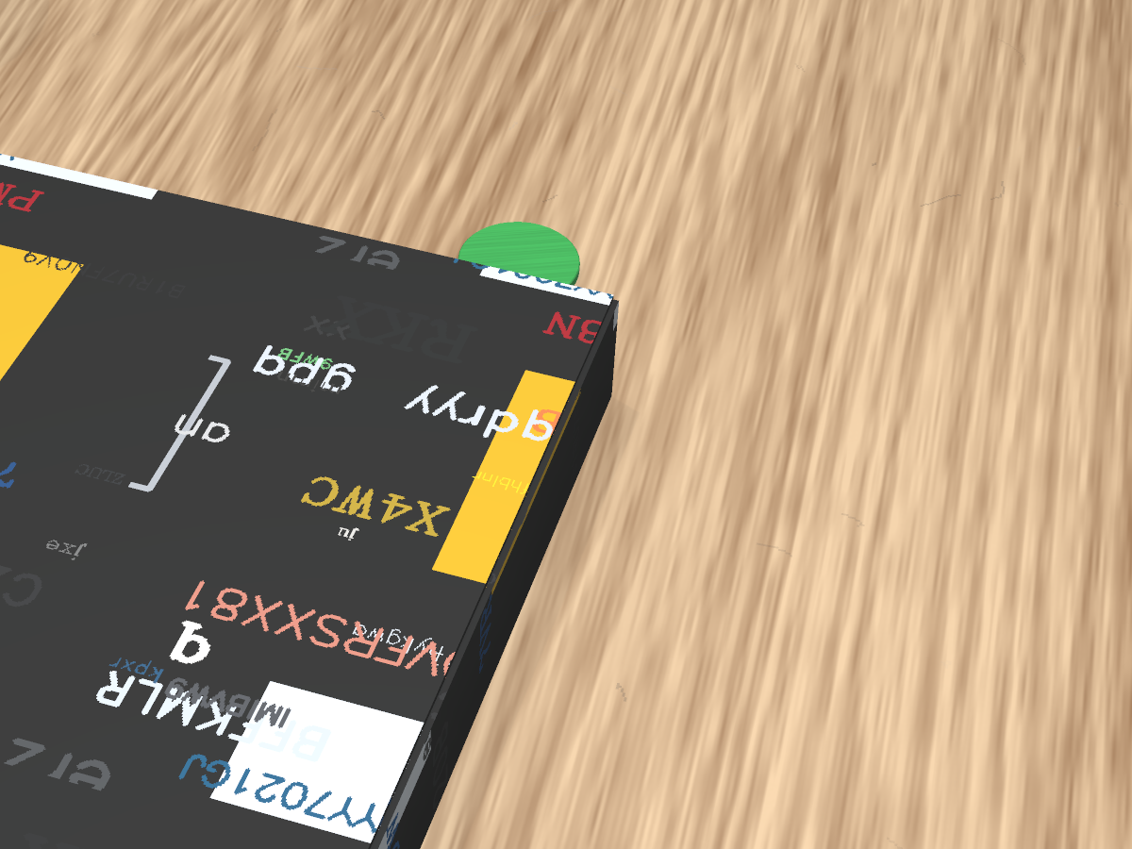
- distance from camera to the spot at pixel (529, 524): 34.2cm
- camera-to-spot at pixel (696, 806) distance: 32.7cm
- measured distance the spot at pixel (696, 806) to the spot at pixel (474, 824): 3.3cm
- the spot at pixel (474, 824)/the spot at pixel (134, 214) closer to camera: the spot at pixel (474, 824)
- the spot at pixel (261, 706)/the spot at pixel (448, 389) closer to camera: the spot at pixel (261, 706)
